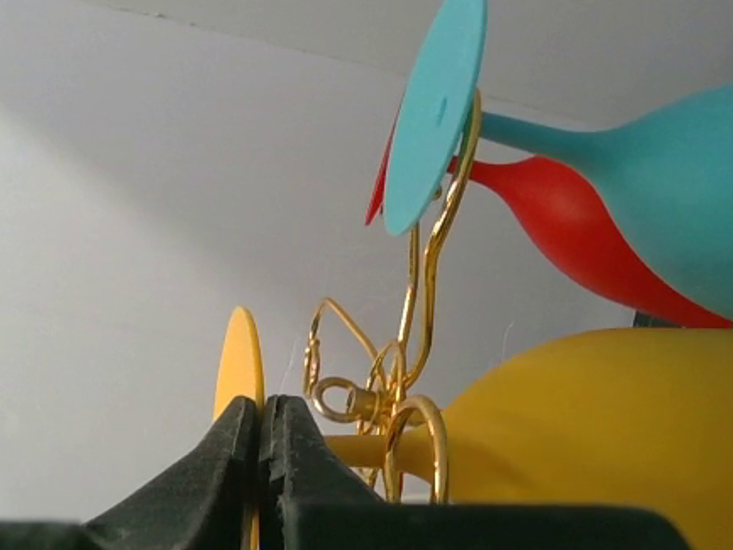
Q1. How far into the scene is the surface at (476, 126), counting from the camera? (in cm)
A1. Somewhere near 17.8 centimetres.

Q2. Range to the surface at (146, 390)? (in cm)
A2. Looks like 62.0 centimetres.

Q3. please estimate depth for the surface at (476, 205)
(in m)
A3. Close to 0.689 metres.

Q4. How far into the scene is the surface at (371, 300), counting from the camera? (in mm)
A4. Roughly 665 millimetres.

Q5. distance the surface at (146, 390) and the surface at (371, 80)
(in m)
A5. I get 0.374 metres.

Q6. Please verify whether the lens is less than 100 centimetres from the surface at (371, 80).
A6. Yes

